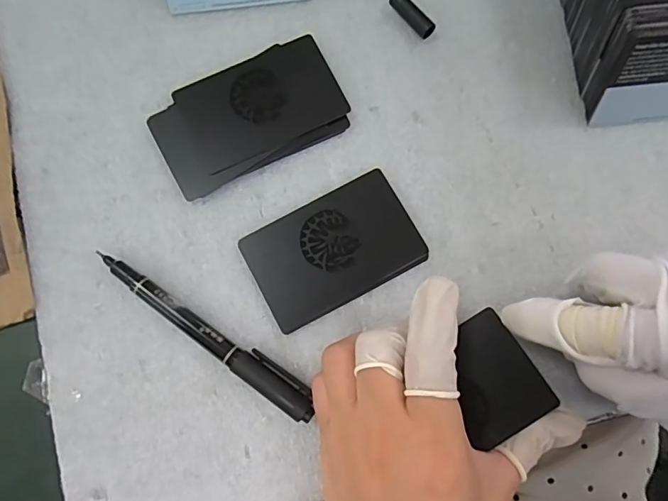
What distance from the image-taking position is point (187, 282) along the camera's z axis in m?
0.245

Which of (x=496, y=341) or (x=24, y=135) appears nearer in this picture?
(x=496, y=341)

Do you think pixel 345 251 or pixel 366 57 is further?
pixel 366 57

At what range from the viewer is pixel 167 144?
25.6 cm

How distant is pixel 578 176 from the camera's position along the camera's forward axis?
0.260 meters

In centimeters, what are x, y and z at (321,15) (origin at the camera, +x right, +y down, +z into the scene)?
(-0.7, -13.7, 27.5)

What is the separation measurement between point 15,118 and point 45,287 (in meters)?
0.096

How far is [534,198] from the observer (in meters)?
0.257

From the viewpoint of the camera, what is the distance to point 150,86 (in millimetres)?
266

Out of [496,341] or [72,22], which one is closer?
[496,341]

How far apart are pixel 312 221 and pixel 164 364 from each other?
10.4 centimetres

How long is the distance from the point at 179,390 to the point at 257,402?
0.038 metres

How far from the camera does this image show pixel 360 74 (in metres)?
0.270

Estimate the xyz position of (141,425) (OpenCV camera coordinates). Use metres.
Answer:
(-0.093, 0.085, 0.229)

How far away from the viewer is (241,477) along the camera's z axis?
226 mm

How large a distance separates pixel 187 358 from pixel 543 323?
0.554 ft

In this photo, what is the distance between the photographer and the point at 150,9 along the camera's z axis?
0.905ft

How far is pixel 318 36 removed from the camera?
27.4 cm

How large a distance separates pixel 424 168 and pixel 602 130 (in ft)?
0.337

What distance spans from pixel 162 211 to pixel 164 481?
13.3 centimetres

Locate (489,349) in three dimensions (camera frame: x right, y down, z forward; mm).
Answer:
(75, 48, 228)
